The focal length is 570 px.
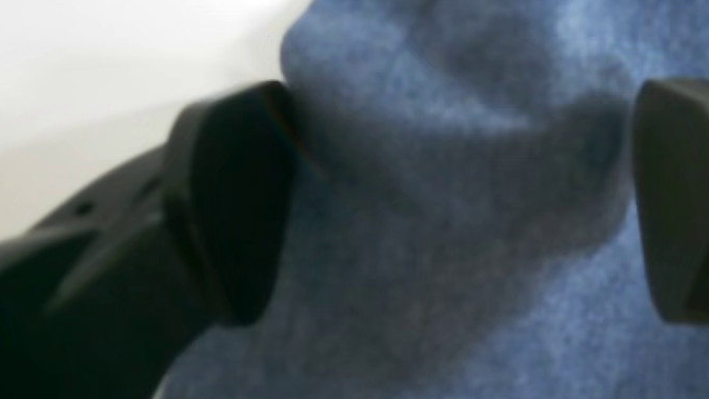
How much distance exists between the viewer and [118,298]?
0.078m

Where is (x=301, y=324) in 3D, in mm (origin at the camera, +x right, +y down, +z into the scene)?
(-9, 23, 114)

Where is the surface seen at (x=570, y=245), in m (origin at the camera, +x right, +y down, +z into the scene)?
(0.040, 0.009, 0.102)

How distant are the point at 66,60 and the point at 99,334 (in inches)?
2.82

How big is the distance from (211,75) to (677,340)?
0.111m

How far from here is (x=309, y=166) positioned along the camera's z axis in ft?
0.374

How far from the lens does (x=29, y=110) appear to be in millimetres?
127

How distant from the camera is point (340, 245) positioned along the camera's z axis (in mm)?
113

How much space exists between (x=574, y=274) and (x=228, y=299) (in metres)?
0.060

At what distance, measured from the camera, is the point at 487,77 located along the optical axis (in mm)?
101

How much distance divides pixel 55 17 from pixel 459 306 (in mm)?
98

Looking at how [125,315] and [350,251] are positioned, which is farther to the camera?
[350,251]

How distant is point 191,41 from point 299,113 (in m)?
0.034

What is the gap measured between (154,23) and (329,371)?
0.079 m

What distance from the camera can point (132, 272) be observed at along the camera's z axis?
0.079 metres

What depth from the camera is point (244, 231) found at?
0.309 feet

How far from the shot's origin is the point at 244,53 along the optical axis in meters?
0.128

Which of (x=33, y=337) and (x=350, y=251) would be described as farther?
(x=350, y=251)

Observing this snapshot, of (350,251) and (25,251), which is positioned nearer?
(25,251)

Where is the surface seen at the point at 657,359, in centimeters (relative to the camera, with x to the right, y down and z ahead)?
(6.0, 3.2, 10.7)

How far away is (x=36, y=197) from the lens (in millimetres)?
128
